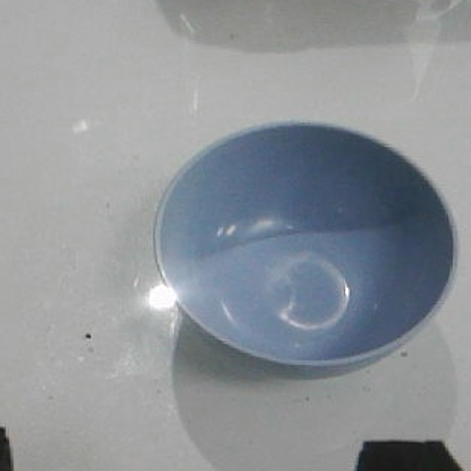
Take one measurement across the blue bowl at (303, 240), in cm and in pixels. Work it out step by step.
Actual size ≈ 13.2 cm
Edge pixels: (156, 246), (453, 246)
Size in the image = 453 - 156 = 297 px
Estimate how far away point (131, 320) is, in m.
0.38
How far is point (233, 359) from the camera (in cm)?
36.4
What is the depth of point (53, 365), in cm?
36.6
